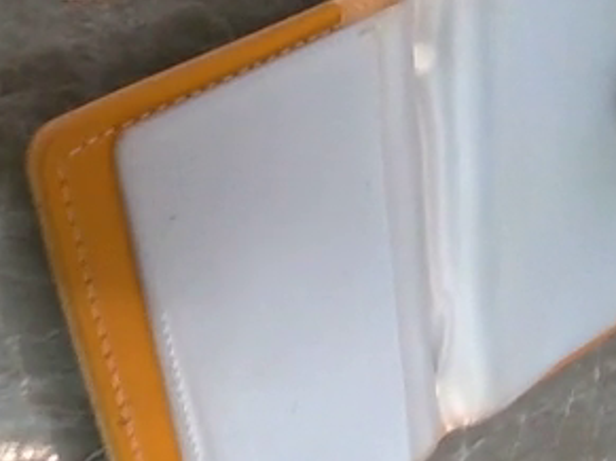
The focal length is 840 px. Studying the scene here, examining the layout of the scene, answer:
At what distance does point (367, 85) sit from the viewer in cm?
13.7

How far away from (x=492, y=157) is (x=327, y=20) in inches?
1.97

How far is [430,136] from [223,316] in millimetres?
51

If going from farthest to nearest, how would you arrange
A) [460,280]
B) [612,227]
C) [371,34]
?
[612,227] → [460,280] → [371,34]

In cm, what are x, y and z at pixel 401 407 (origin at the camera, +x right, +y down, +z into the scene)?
(1.8, 3.5, 16.9)

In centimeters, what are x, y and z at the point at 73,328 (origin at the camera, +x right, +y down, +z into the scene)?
(-3.2, 1.3, 10.9)

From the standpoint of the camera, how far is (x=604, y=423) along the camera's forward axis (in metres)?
0.247

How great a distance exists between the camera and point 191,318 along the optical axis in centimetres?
12.2

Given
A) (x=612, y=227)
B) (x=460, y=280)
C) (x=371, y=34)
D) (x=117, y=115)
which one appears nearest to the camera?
(x=117, y=115)

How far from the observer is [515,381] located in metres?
0.190

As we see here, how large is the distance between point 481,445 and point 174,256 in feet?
0.403

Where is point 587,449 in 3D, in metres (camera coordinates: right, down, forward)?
(0.077, 0.062, 0.246)

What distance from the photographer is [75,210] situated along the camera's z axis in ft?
0.330

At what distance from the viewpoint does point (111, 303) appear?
0.110 metres

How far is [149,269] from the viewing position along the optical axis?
11.3cm

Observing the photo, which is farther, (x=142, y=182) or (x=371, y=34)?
(x=371, y=34)

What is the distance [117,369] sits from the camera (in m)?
0.114

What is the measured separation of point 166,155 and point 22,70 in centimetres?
2.4

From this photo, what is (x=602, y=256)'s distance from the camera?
7.74 inches

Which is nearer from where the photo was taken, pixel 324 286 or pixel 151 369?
pixel 151 369

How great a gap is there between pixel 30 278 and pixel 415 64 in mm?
73
